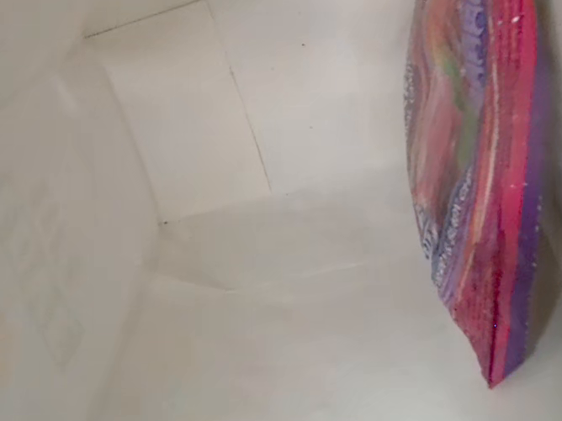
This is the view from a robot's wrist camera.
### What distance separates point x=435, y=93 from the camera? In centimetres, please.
21.0 centimetres

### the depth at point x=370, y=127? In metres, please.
0.302 metres

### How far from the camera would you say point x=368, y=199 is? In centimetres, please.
30.1 centimetres

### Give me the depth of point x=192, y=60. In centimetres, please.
30.4 centimetres

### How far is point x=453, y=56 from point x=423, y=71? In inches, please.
1.3 inches

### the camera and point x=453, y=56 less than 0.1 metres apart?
No

